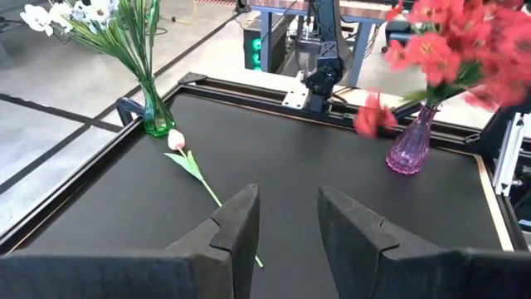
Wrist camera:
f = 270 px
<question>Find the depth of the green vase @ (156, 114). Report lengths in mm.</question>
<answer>573 millimeters.</answer>
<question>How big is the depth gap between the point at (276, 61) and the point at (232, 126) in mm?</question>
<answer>1489 millimeters.</answer>
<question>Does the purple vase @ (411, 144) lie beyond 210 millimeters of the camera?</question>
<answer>Yes.</answer>
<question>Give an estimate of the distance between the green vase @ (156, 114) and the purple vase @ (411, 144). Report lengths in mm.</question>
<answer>506 millimeters.</answer>
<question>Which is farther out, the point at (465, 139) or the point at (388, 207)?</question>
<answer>The point at (465, 139).</answer>
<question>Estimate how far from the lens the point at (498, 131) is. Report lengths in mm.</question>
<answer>514 millimeters.</answer>
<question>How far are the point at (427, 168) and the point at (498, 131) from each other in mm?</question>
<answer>151 millimeters.</answer>
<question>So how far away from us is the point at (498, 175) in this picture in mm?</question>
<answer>494 millimeters.</answer>
